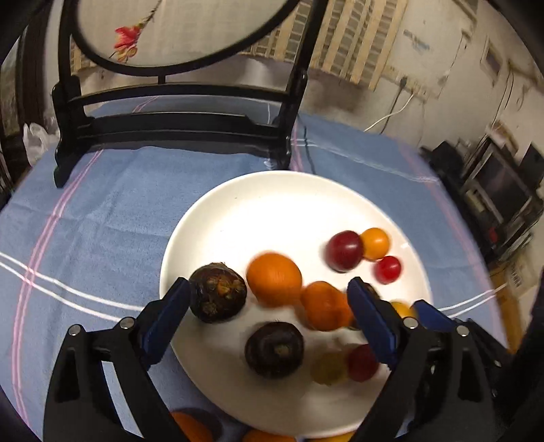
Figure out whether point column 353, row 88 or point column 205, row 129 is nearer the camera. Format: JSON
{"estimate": "point column 205, row 129"}

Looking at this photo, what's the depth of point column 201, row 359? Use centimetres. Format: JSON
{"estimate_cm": 11}

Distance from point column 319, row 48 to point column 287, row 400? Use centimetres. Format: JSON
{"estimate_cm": 98}

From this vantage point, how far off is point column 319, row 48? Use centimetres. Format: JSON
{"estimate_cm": 60}

